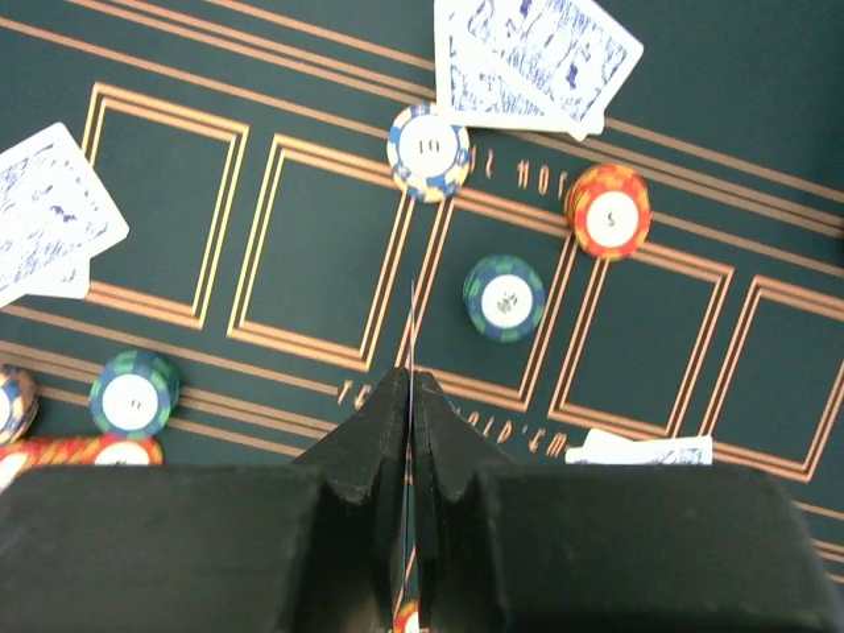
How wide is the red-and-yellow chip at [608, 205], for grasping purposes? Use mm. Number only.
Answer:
41
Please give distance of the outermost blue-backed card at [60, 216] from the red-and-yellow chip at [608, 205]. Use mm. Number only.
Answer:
281
